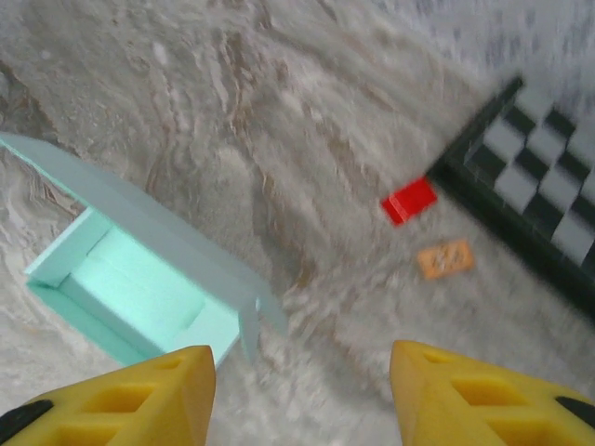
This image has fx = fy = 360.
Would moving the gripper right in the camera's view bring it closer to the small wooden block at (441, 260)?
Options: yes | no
yes
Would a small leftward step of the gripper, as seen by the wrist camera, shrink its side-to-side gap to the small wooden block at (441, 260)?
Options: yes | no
no
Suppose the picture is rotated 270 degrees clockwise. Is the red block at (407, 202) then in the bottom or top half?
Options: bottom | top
top
